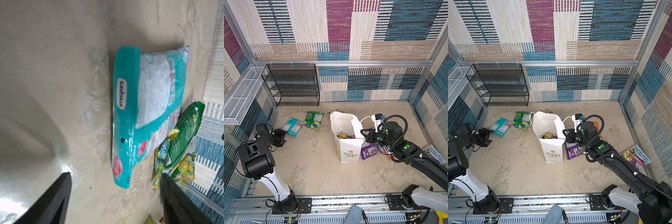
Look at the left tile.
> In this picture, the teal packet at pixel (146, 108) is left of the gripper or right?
right
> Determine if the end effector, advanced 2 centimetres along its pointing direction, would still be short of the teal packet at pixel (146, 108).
yes
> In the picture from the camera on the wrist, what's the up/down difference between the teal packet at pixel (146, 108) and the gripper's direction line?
up by 3.7 centimetres
